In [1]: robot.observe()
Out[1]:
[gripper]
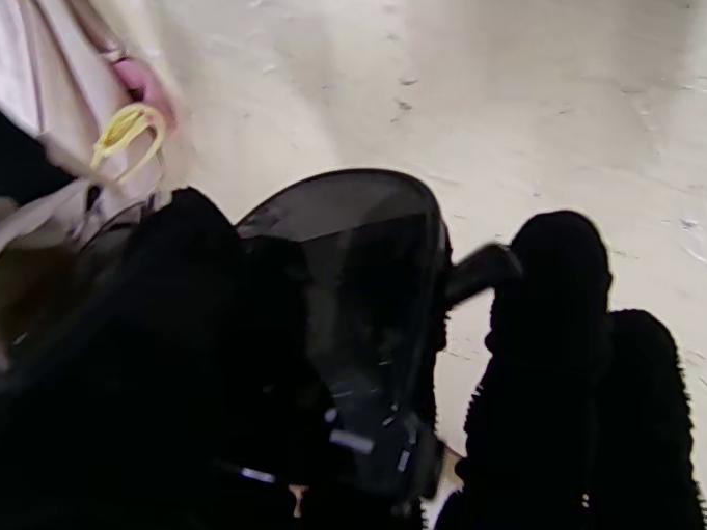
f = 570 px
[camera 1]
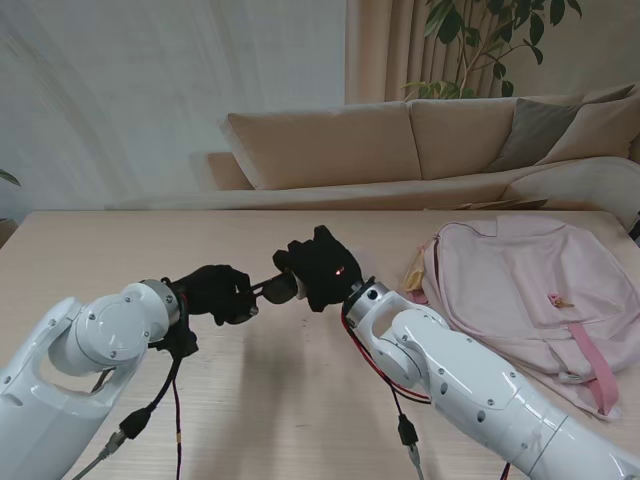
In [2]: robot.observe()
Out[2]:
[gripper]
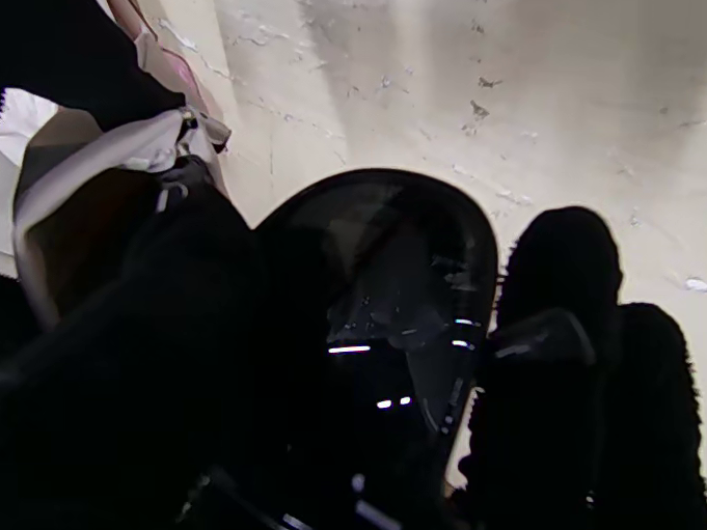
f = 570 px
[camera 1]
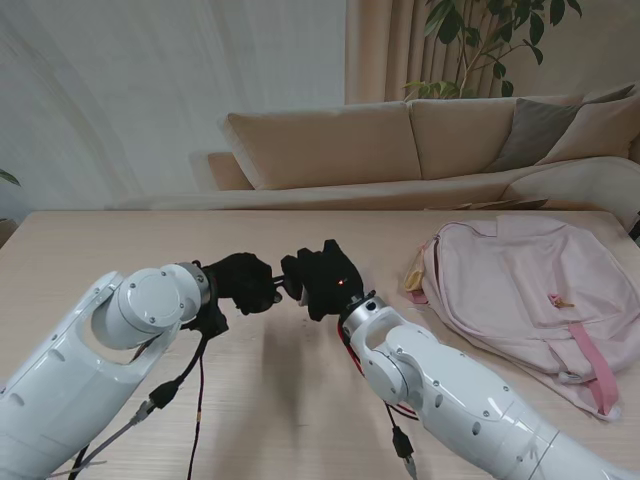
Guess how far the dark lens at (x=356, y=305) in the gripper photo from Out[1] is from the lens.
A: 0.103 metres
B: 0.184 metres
A
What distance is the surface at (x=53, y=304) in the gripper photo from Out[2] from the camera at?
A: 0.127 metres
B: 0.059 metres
A
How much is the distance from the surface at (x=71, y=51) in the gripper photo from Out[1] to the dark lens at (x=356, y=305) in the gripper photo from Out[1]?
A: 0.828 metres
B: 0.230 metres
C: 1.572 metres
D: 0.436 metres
D
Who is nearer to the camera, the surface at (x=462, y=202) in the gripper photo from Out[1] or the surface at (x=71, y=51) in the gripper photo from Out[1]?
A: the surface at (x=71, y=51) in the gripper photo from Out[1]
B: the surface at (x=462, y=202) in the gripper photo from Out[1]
B
